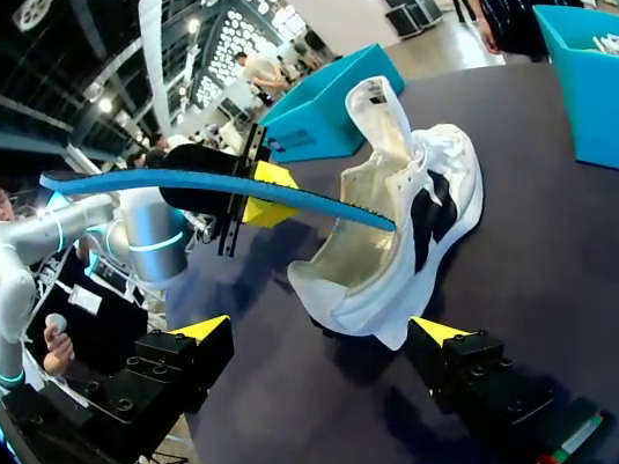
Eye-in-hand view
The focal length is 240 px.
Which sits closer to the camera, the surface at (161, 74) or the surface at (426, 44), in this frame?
the surface at (426, 44)
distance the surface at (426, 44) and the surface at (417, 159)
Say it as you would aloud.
four hundred sixty-six centimetres
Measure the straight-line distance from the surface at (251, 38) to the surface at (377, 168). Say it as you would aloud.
seven hundred six centimetres
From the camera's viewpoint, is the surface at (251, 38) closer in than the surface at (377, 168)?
no
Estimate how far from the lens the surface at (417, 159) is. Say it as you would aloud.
twenty centimetres
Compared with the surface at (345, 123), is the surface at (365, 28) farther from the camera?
yes
